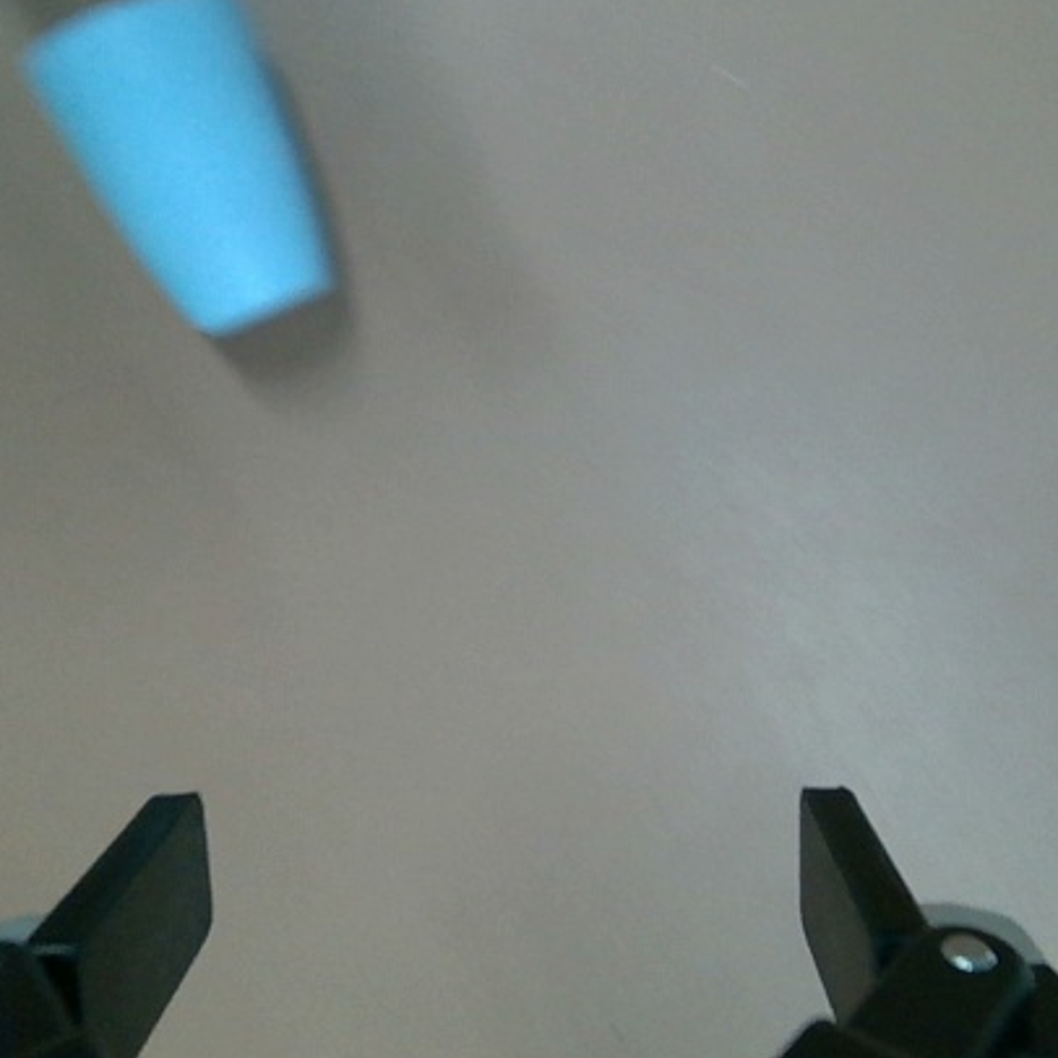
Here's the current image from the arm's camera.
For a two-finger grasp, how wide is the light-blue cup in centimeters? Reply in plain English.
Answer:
Probably around 7cm.
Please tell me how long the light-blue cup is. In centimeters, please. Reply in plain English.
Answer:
Maybe 11cm.
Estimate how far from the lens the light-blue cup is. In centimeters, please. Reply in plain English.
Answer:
Somewhere near 32cm.
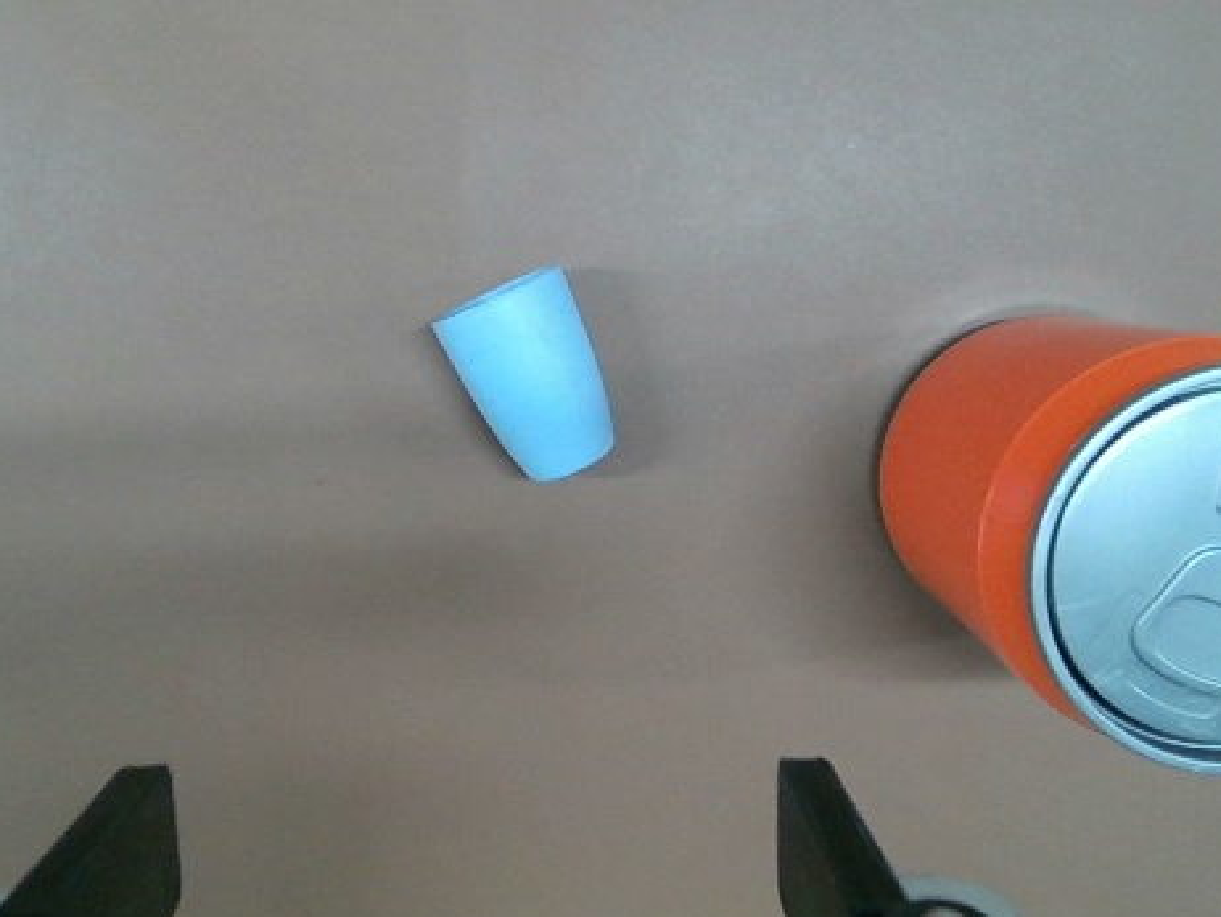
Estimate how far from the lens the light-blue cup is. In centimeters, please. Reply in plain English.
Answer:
Somewhere near 54cm.
